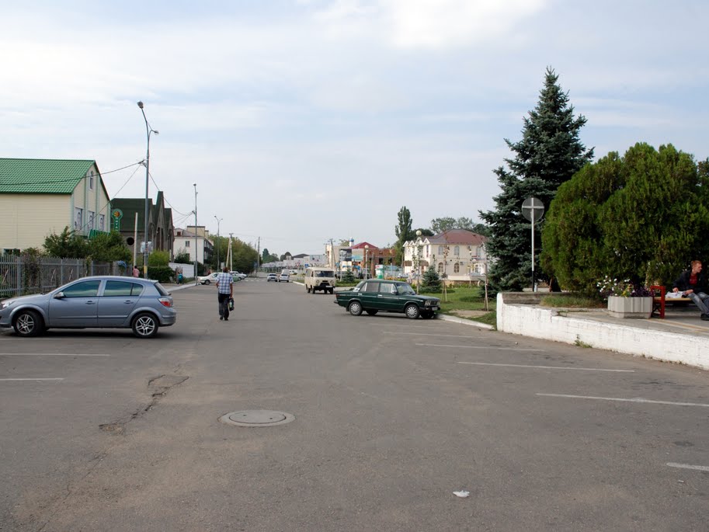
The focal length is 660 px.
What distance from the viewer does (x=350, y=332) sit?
18.0m

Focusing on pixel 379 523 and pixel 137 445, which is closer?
pixel 379 523

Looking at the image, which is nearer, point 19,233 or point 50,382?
point 50,382

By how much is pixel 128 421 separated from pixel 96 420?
0.35 metres

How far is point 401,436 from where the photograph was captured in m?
6.72

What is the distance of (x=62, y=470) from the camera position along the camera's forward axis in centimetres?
550

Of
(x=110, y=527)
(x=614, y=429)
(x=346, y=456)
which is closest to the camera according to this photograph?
(x=110, y=527)

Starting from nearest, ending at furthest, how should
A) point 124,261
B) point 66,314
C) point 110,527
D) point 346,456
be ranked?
point 110,527, point 346,456, point 66,314, point 124,261

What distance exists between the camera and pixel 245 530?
4279 mm

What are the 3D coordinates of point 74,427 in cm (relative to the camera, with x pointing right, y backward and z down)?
(-294, -694, 170)

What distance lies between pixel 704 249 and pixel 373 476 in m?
14.1

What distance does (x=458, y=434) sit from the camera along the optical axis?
6.83m

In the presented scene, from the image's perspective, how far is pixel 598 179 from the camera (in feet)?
58.2

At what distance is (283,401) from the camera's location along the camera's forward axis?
836 centimetres

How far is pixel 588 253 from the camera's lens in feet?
56.7

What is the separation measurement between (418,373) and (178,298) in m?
28.7

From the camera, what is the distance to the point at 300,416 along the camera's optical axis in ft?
24.8

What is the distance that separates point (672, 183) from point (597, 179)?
2.09 meters

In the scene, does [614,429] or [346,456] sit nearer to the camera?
[346,456]

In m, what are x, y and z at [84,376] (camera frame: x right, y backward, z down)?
(-4.16, -10.20, 1.70)

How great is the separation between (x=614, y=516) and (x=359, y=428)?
119 inches

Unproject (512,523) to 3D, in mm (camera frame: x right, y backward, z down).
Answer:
(1066, -4449, 1743)

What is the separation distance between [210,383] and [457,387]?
361cm
